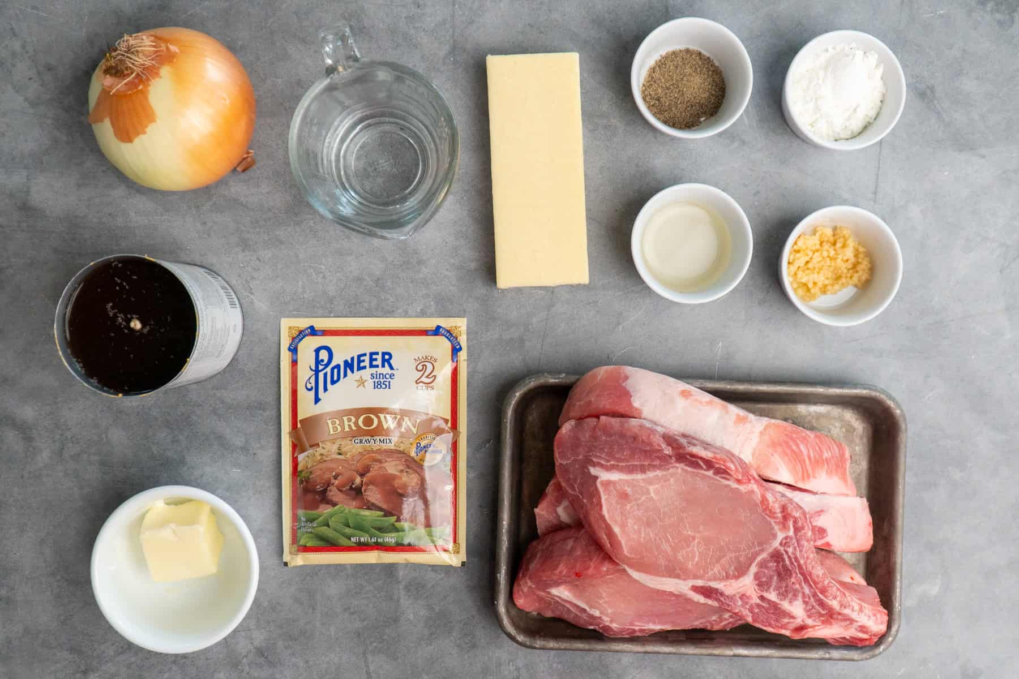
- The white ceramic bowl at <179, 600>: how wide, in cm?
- ~9.3 cm
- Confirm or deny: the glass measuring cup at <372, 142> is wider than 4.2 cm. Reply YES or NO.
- YES
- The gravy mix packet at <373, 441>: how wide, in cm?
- ~10.9 cm
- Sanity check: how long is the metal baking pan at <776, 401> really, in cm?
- ~24.0 cm
